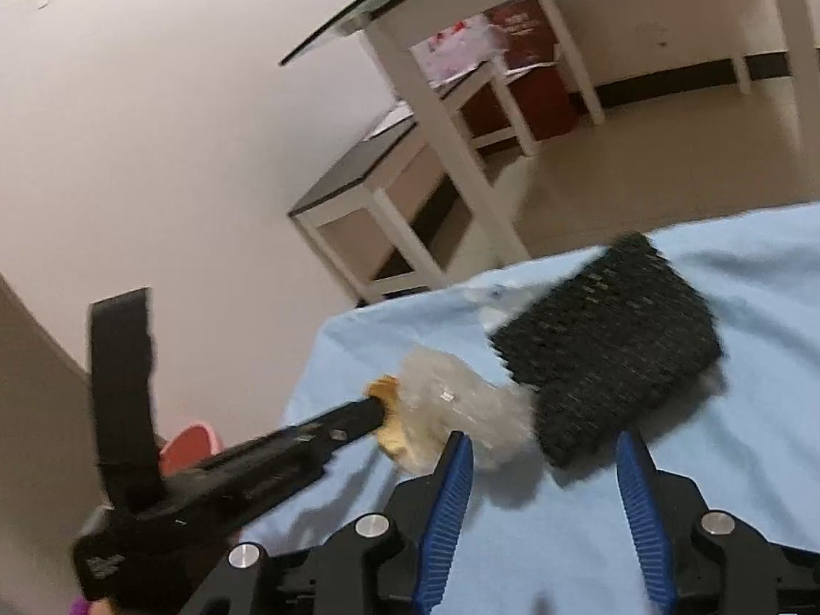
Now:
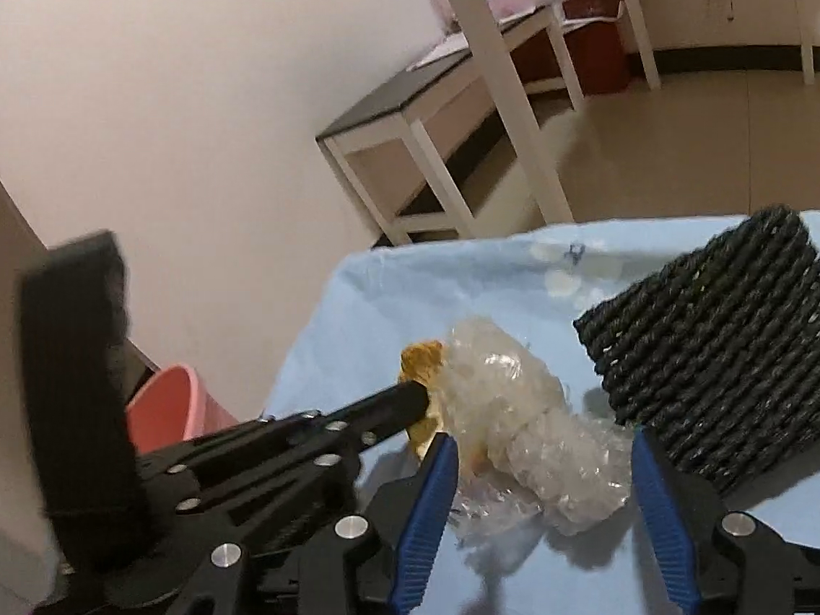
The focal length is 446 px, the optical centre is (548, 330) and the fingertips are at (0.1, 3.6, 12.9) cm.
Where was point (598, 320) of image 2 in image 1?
[502, 332]
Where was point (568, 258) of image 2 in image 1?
[491, 297]
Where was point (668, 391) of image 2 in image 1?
[555, 376]
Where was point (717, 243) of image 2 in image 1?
[584, 266]
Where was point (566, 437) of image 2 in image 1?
[491, 419]
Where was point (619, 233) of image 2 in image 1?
[529, 271]
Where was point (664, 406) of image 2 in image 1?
[553, 386]
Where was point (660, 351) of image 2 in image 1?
[547, 348]
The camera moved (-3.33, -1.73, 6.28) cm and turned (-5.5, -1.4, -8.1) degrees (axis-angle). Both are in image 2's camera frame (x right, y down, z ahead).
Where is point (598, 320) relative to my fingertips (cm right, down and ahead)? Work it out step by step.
In image 1: (502, 332)
Lens distortion: small
With the camera's turn undone = (502, 332) rotated by (5.5, 1.4, 8.1) degrees = (516, 283)
Parallax in x = 516 - 598 = -82 px
Pixels from centre = 516 - 548 = -32 px
Depth = (focal length * move right - pixels from centre * move ahead) / parallax = (446 * (-3.33) - (-32) * 6.28) / (-82) = (-1485.18 - (-200.96)) / (-82) = -1284.22 / (-82) = 15.7 cm
Right of the camera = (x - centre x) * depth / focal length = (598 - 548) * 15.7 / 446 = 1.8 cm
Down from the camera = (y - centre y) * depth / focal length = (320 - 330) * 15.7 / 446 = -0.4 cm
Offset = (right, down, depth) - fingertips = (1.8, -0.4, 15.7) - (0.1, 3.6, 12.9) = (1.7, -4.0, 2.8) cm
Between the fingers? no
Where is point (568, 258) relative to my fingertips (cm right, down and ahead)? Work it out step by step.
In image 1: (491, 297)
Lens distortion: small
With the camera's turn undone = (491, 297) rotated by (5.5, 1.4, 8.1) degrees = (510, 247)
Parallax in x = 510 - 568 = -58 px
Pixels from centre = 510 - 548 = -38 px
Depth = (focal length * move right - pixels from centre * move ahead) / parallax = (446 * (-3.33) - (-38) * 6.28) / (-58) = (-1485.18 - (-238.64)) / (-58) = -1246.54 / (-58) = 21.5 cm
Right of the camera = (x - centre x) * depth / focal length = (568 - 548) * 21.5 / 446 = 1.0 cm
Down from the camera = (y - centre y) * depth / focal length = (258 - 330) * 21.5 / 446 = -3.5 cm
Offset = (right, down, depth) - fingertips = (1.0, -3.5, 21.5) - (0.1, 3.6, 12.9) = (0.9, -7.1, 8.6) cm
Between the fingers? no
